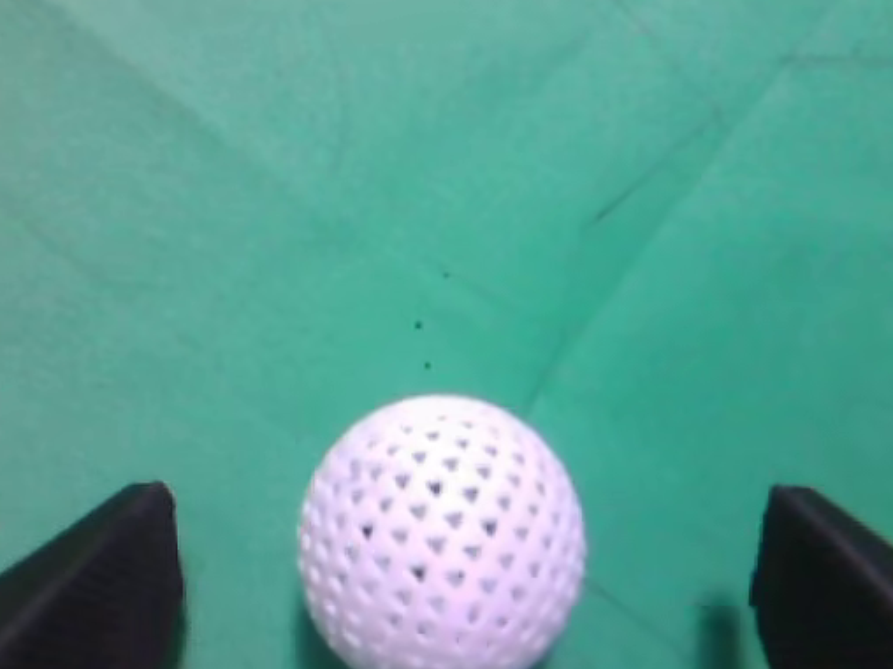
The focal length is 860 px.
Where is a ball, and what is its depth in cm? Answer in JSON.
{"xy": [443, 548], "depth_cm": 10.7}
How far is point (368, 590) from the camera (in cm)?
10.8
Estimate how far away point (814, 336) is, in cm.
15.9
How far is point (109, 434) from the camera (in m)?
0.14
